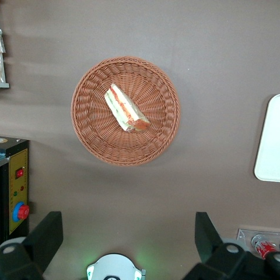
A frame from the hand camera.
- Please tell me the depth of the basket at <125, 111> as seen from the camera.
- 555 mm
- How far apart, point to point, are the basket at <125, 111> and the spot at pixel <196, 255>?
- 554 mm
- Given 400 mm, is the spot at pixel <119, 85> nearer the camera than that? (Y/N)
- N
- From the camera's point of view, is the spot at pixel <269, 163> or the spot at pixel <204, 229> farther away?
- the spot at pixel <269, 163>
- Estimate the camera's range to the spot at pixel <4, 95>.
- 665 mm
